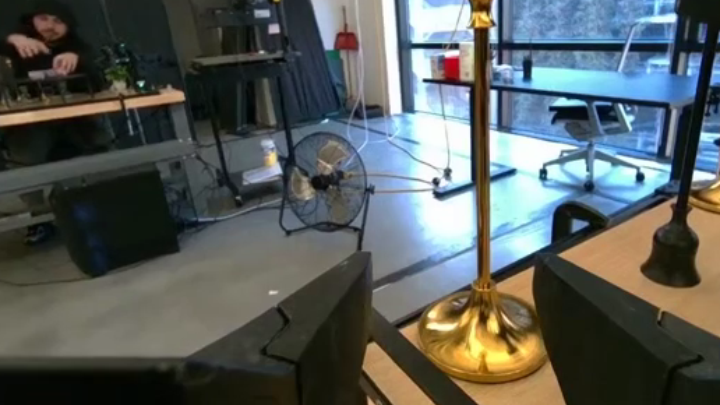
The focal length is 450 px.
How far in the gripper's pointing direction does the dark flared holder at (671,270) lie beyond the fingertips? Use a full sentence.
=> Counting only the direction the gripper points, the dark flared holder at (671,270) is ahead of the jaw tips by 13.9 centimeters.
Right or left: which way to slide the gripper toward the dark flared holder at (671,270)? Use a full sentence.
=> With respect to the fingers, the dark flared holder at (671,270) is located on the right.
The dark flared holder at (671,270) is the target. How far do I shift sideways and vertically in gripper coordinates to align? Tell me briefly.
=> Go 14.5 centimeters to the right and 7.9 centimeters down.
